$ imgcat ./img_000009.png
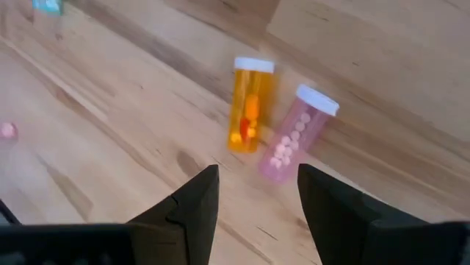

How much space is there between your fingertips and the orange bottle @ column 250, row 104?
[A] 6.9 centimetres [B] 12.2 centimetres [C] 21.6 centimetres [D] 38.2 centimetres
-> A
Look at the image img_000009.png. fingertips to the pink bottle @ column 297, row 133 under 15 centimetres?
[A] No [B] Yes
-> B
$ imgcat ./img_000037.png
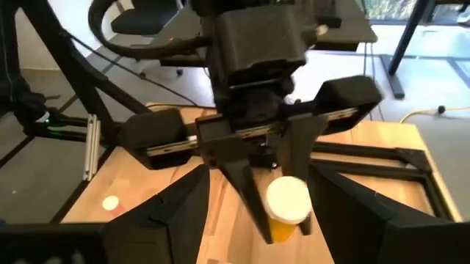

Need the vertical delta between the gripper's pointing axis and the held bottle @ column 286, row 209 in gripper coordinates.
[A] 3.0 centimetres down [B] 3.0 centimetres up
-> A
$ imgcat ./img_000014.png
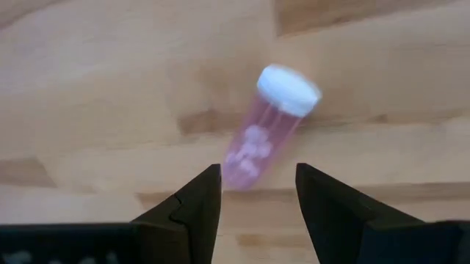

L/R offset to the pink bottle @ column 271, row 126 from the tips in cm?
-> 0.5 centimetres right.
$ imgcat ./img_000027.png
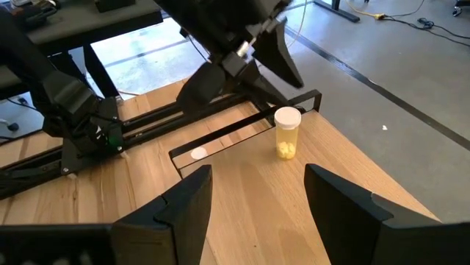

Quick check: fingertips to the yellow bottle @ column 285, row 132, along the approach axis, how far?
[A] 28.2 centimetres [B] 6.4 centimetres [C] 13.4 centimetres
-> C
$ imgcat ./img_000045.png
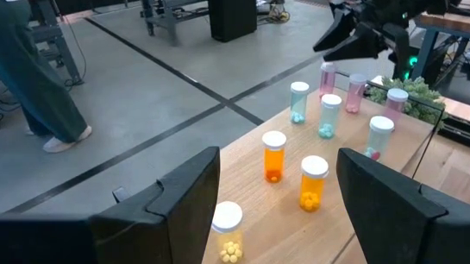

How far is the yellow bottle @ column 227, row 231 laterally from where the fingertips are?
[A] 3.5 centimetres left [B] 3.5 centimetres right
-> A
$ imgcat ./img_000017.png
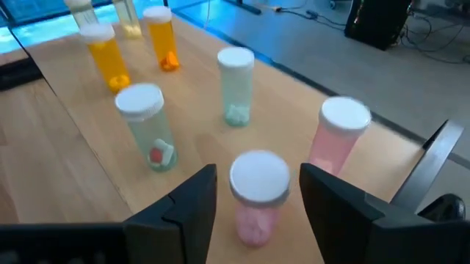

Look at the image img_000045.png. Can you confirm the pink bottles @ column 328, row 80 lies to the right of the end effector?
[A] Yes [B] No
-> A
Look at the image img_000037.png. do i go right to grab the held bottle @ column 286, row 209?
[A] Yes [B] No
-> A
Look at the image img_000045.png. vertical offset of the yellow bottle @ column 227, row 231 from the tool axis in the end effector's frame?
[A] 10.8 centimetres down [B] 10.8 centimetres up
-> A
